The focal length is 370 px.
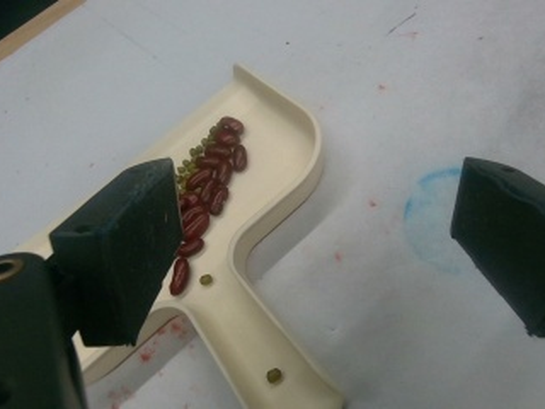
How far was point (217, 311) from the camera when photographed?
0.163 meters

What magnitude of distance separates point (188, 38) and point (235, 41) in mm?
44

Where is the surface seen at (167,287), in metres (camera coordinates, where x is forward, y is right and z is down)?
(0.176, -0.049, 0.039)

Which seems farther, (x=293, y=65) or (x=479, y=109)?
(x=293, y=65)

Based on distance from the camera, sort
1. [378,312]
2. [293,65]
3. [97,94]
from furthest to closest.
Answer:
1. [97,94]
2. [293,65]
3. [378,312]

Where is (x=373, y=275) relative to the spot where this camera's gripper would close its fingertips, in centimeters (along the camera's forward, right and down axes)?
(4.1, 2.9, 3.3)

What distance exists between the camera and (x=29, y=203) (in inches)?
9.44

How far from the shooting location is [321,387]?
0.441 ft

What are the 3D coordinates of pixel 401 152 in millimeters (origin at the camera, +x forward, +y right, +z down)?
(173, 62, -25)

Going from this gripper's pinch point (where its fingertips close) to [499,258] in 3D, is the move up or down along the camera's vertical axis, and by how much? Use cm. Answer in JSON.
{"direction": "down", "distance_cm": 1.7}

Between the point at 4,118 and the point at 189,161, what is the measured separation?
0.629 ft

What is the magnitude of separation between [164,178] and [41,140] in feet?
0.730

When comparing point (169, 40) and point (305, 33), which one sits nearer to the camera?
point (305, 33)

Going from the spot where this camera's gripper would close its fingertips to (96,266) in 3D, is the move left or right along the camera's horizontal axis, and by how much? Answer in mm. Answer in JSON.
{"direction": "left", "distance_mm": 45}

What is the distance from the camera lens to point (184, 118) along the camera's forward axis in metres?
0.233

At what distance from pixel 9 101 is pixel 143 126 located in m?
0.150

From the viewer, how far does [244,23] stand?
267mm

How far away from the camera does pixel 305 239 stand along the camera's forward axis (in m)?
0.166

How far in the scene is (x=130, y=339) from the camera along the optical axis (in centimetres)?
7.8

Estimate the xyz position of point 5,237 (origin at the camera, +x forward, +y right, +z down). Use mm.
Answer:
(230, -158, 20)

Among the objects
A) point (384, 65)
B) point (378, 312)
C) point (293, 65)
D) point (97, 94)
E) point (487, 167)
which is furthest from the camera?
point (97, 94)

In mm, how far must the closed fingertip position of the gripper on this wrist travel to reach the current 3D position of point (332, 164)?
79

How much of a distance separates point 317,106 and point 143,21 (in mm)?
197

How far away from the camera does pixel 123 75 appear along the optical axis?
28.1cm

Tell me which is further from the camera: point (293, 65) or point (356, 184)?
point (293, 65)

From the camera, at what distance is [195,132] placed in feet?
0.739
